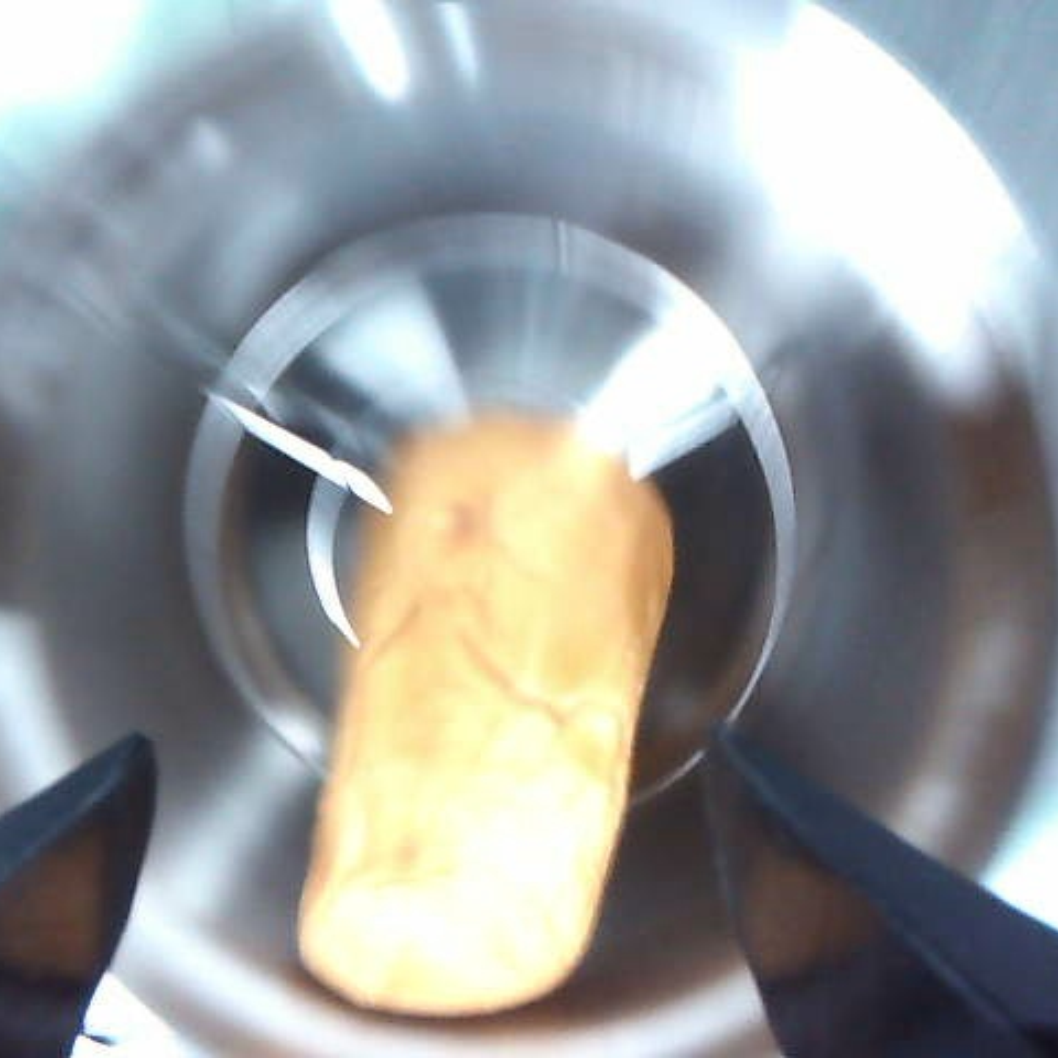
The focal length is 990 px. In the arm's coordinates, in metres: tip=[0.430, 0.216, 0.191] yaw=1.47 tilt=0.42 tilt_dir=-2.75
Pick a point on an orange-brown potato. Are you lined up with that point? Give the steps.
Orange-brown potato: at (488, 730)
Where the gripper would land: (462, 731)
Gap right in the image ~ 0.004 m
Gap up in the image ~ -0.001 m
Image right, in the arm's axes = (cos(yaw), sin(yaw)) = (cos(1.47), sin(1.47)) = (0.101, 0.995)
Image up, in the arm's axes = (-sin(yaw), cos(yaw)) = (-0.995, 0.101)
Move = gap right * image right + gap up * image up = 0.004 * (0.101, 0.995) + (-0.001) * (-0.995, 0.101) = (0.001, 0.004) m
New position = tip + move = (0.430, 0.216) + (0.001, 0.004) = (0.431, 0.220) m
Length of the move = sqrt(0.001**2 + 0.004**2) = 0.004 m
Lined up (within 0.02 m)? 0.004 < 0.02, so yes
